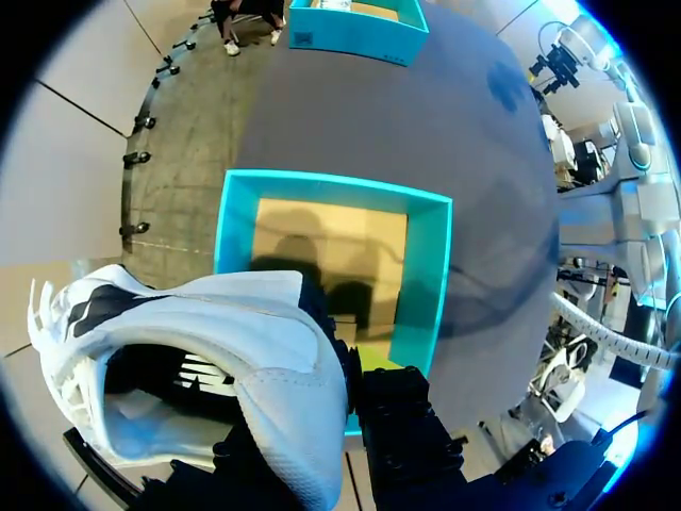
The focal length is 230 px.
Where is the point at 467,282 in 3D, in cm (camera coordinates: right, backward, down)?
(29.0, -44.5, 4.9)

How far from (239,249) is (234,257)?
0.023 m

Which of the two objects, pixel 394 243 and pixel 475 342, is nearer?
pixel 394 243

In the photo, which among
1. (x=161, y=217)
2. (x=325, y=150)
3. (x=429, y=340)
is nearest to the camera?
(x=429, y=340)

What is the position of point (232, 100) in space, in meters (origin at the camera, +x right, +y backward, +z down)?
(-0.677, -1.048, -1.021)

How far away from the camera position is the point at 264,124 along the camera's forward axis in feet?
1.212

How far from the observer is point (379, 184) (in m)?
0.264

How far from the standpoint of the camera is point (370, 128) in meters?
0.397

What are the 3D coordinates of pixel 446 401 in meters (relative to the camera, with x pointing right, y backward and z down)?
(0.288, -0.464, 0.377)

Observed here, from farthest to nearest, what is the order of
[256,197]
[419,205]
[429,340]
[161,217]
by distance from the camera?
[161,217]
[256,197]
[419,205]
[429,340]

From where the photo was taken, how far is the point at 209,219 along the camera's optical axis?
108.2cm

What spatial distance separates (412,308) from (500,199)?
15.11 inches

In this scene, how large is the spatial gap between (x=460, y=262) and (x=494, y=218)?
0.517 ft

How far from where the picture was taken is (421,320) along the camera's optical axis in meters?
0.322

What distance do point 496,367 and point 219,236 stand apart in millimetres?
735

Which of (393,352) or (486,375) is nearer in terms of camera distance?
(393,352)

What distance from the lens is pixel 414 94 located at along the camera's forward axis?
1.329 ft

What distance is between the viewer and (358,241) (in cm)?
39.9

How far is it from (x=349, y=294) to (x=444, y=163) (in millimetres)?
347

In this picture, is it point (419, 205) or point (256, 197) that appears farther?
point (256, 197)

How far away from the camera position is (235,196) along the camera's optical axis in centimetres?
26.4

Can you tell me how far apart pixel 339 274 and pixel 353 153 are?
23.0cm

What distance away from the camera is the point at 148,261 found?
1.028 metres
